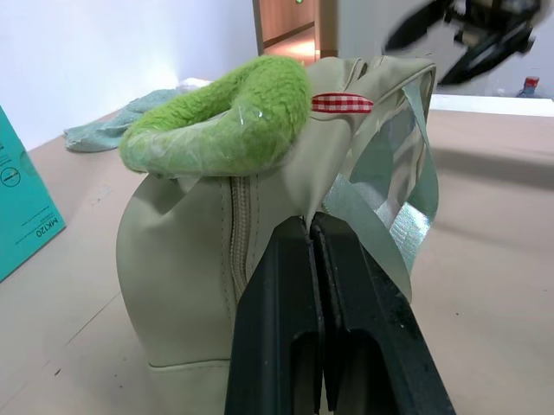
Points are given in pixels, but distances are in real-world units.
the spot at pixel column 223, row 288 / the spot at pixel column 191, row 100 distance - 7.6 cm
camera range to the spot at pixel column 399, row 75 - 15.1 cm
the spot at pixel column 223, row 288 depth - 12.0 cm
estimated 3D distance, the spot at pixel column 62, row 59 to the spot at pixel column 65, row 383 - 56.1 cm
